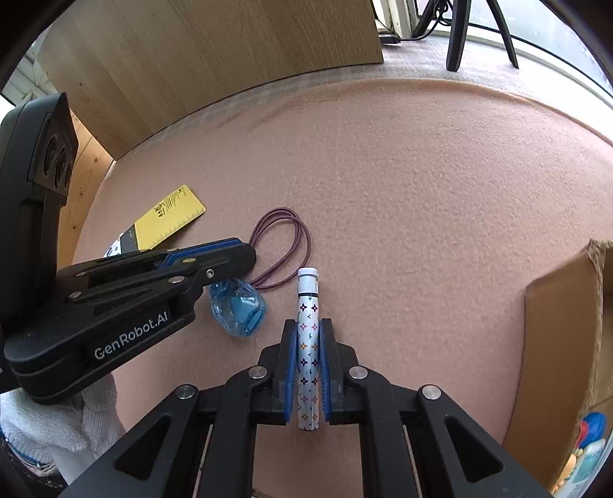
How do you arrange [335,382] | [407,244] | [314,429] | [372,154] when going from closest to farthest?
[335,382] < [314,429] < [407,244] < [372,154]

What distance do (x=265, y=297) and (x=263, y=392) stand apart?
0.247 feet

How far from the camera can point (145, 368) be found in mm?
162

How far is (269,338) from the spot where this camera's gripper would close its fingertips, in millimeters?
25

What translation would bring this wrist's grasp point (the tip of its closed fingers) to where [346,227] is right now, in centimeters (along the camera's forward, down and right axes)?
(0.9, -5.9, 2.2)

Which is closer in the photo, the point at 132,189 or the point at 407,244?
the point at 407,244

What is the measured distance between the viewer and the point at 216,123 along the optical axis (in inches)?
9.06

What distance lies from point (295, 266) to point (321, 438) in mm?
104

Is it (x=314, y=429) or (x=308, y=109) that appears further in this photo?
(x=308, y=109)

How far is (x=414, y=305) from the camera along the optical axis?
11.4 centimetres

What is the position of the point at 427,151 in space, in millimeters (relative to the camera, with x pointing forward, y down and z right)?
(134, -79, 83)

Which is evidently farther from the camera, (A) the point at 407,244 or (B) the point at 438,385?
(A) the point at 407,244

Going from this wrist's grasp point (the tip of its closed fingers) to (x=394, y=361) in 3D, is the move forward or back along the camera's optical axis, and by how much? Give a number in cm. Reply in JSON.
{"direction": "back", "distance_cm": 2.0}

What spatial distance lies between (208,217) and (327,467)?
19.9 centimetres

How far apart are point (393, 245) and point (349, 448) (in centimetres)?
11.8

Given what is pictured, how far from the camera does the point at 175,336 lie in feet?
0.522

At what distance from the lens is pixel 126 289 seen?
8.3 cm

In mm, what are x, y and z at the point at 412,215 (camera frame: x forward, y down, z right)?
(127, -29, 62)

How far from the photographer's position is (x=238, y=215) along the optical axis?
16.9 centimetres

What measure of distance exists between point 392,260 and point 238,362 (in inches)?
4.38

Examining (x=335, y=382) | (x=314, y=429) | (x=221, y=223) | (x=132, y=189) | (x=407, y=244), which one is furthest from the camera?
(x=132, y=189)

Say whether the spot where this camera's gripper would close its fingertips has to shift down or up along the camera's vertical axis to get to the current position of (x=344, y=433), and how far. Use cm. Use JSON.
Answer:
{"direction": "down", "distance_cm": 5.5}

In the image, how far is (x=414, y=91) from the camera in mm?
153

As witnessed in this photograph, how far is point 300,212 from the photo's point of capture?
15.2 centimetres

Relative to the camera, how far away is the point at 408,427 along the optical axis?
2.44 inches

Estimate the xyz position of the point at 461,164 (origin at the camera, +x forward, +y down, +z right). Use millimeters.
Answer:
(124, -69, 104)

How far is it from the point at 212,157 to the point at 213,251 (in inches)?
5.47
